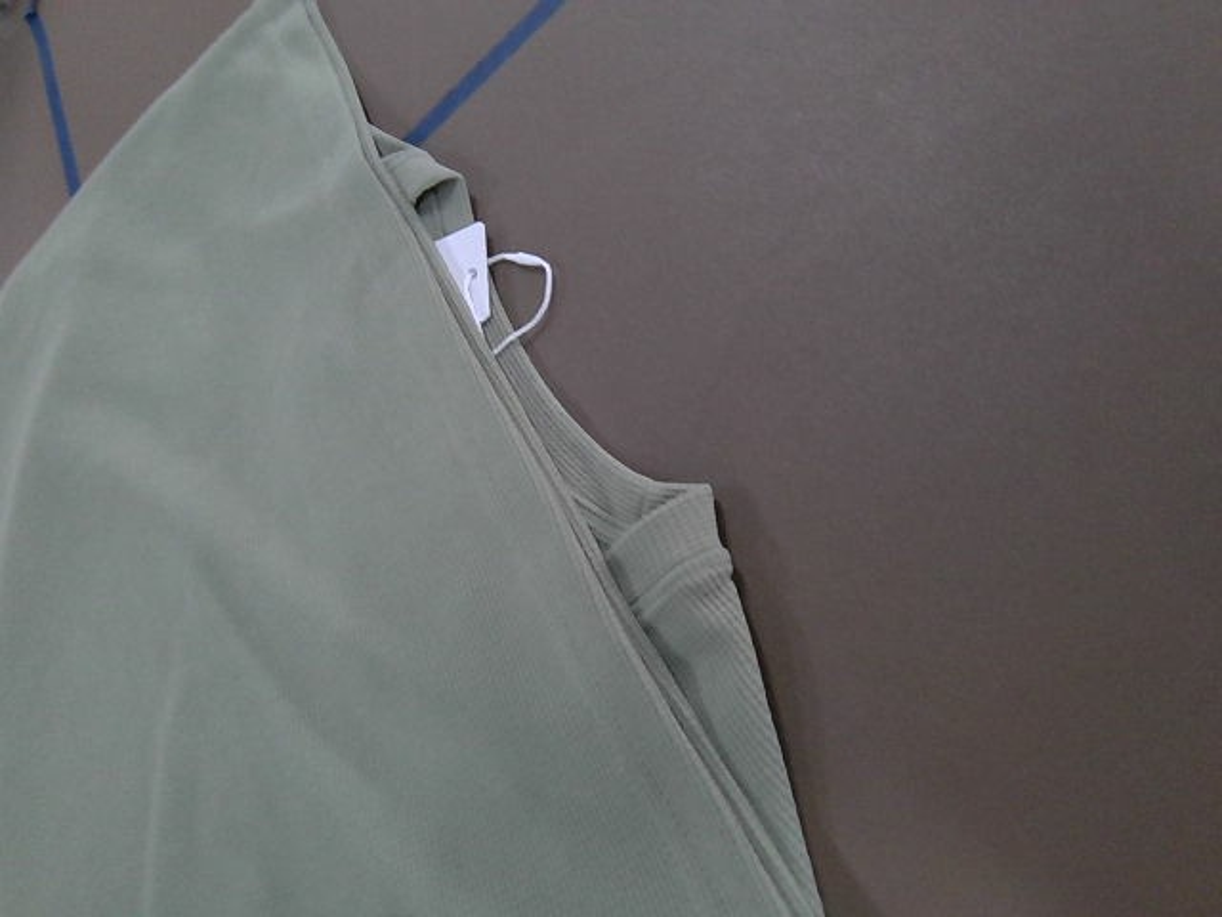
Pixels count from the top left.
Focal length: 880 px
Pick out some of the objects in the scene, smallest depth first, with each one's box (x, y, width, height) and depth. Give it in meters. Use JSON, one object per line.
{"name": "green folded garment", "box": [0, 0, 821, 917], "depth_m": 0.306}
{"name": "white tag", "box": [435, 222, 56, 103], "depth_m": 0.310}

